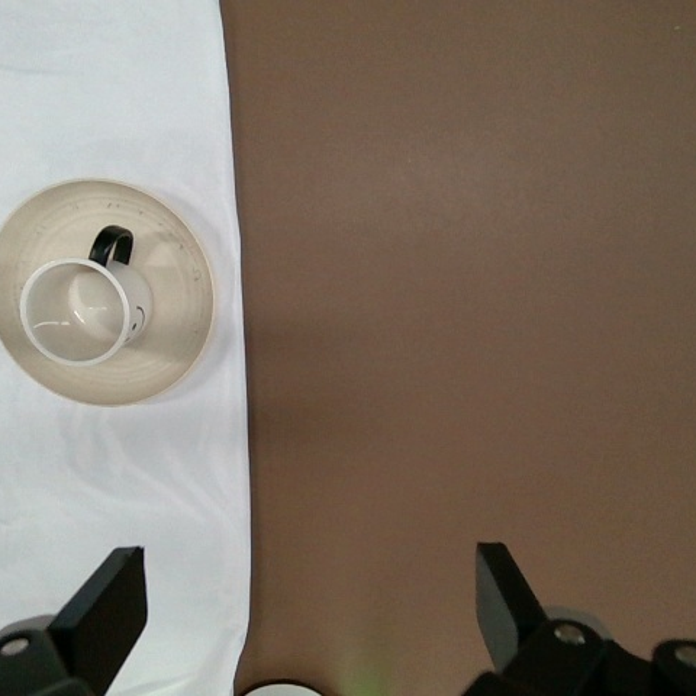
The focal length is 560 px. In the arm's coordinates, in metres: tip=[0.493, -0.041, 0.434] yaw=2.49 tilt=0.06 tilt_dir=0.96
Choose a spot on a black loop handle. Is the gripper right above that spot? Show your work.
Black loop handle: at (115, 238)
Spot straight below the gripper: (333, 334)
Gap right in the image ~ -0.195 m
Gap up in the image ~ 0.103 m
Image right, in the arm's axes = (cos(yaw), sin(yaw)) = (cos(2.49), sin(2.49)) = (-0.795, 0.606)
Image up, in the arm's axes = (-sin(yaw), cos(yaw)) = (-0.606, -0.795)
Move = gap right * image right + gap up * image up = -0.195 * (-0.795, 0.606) + 0.103 * (-0.606, -0.795) = (0.093, -0.200) m
New position = tip + move = (0.493, -0.041) + (0.093, -0.200) = (0.586, -0.241) m
Distance to move = sqrt(0.093**2 + (-0.200)**2) = 0.221 m
Lined up (within 0.02 m)? 0.221 >= 0.02, so no
